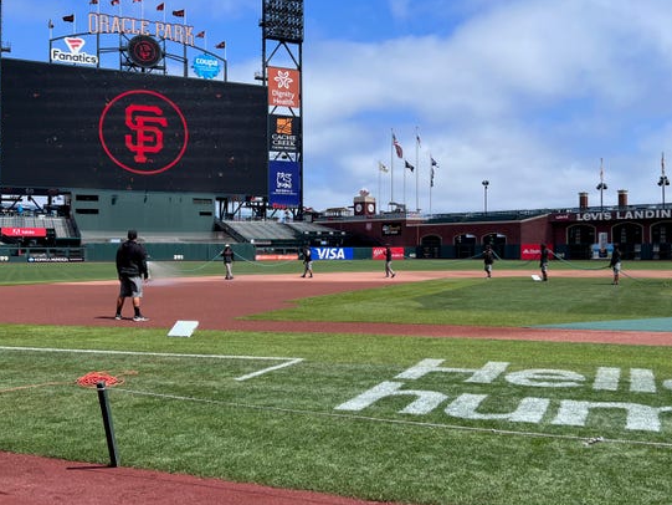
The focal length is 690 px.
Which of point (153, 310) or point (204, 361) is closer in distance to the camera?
point (204, 361)

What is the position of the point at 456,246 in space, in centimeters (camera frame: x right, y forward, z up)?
(1395, 7895, 64)

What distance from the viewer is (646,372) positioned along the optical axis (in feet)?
31.9

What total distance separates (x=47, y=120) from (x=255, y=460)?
66.9 m

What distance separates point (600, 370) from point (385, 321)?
763 centimetres

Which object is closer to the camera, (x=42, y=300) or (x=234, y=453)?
(x=234, y=453)

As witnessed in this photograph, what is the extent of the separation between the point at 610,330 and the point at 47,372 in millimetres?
11062

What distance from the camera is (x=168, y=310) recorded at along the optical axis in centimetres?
2056

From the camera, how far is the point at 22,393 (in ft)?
30.1

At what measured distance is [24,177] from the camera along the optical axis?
2618 inches

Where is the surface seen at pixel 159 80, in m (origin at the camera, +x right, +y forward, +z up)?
(-17.64, 70.79, 17.34)

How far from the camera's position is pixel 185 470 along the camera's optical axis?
6096mm

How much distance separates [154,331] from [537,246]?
2515 inches

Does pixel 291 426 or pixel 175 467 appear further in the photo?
pixel 291 426

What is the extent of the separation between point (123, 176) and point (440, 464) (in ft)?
224

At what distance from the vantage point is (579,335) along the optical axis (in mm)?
14030

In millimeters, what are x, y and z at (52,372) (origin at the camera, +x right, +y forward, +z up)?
(-4117, 10540, -1747)

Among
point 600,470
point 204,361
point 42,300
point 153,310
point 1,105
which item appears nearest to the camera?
point 600,470

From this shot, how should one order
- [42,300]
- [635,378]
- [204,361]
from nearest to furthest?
[635,378] < [204,361] < [42,300]

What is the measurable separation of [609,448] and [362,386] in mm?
3625

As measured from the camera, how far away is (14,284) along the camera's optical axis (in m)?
34.1

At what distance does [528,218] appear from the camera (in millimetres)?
76572

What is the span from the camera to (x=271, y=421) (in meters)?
7.53
